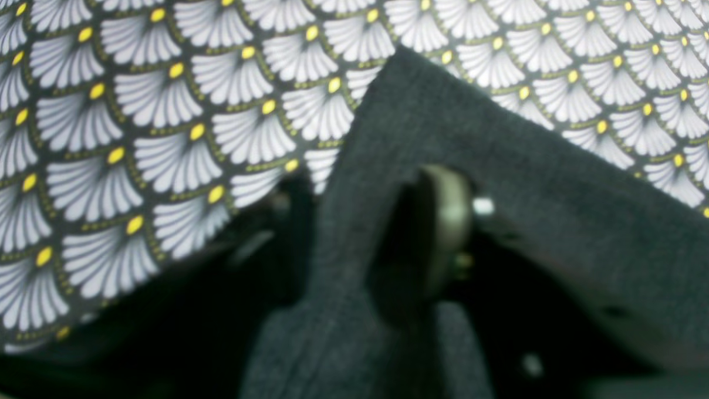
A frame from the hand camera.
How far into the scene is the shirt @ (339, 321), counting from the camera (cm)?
10.2
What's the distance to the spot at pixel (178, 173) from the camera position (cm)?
11.9
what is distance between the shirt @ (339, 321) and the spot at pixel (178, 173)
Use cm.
7.8
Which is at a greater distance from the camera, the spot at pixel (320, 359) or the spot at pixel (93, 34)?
spot at pixel (93, 34)
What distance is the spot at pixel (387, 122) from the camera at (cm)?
12.3
